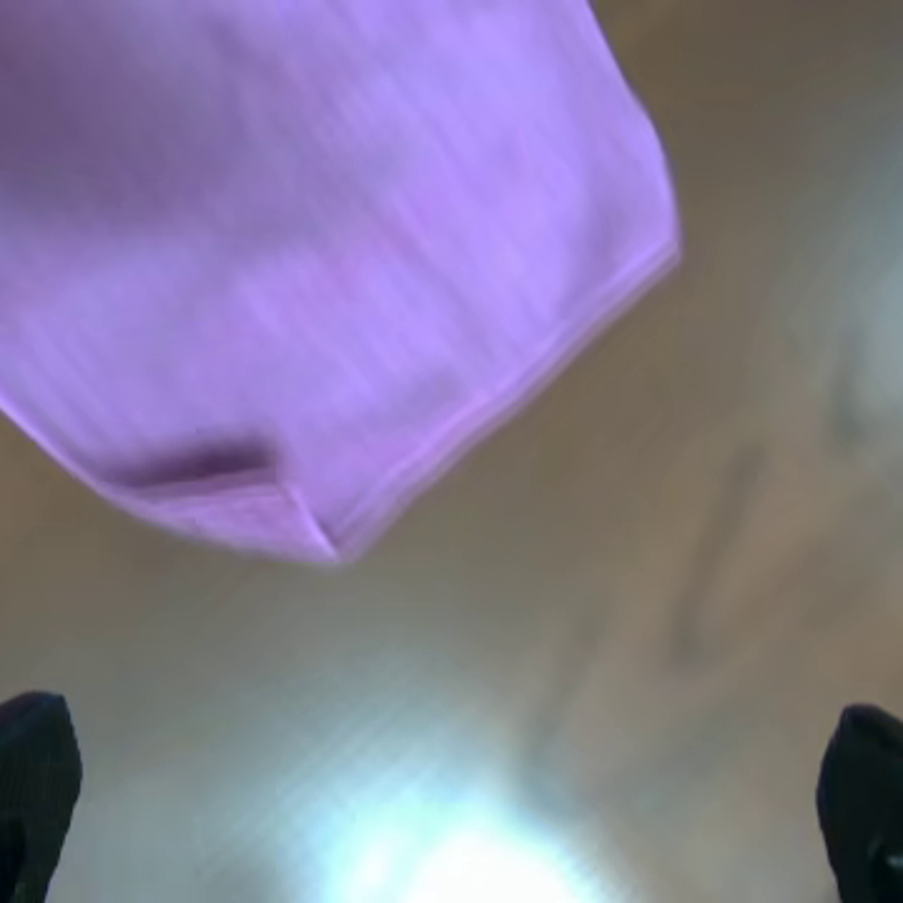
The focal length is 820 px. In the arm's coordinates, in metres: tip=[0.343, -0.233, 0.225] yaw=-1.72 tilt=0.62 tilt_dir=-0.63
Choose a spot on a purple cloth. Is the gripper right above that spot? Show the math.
Purple cloth: pixel (262, 227)
Spot straight below the gripper: (250, 588)
Offset right in the image ~ -0.001 m
Offset up in the image ~ 0.140 m
Image right, in the arm's axes = (cos(yaw), sin(yaw)) = (cos(-1.72), sin(-1.72)) = (-0.149, -0.989)
Image up, in the arm's axes = (-sin(yaw), cos(yaw)) = (0.989, -0.149)
Move = offset right * image right + offset up * image up = -0.001 * (-0.149, -0.989) + 0.140 * (0.989, -0.149) = (0.139, -0.020) m
New position = tip + move = (0.343, -0.233) + (0.139, -0.020) = (0.482, -0.253) m
Length of the move = sqrt(0.139**2 + (-0.020)**2) = 0.140 m
Lined up (within 0.02 m)? 0.140 >= 0.02, so no
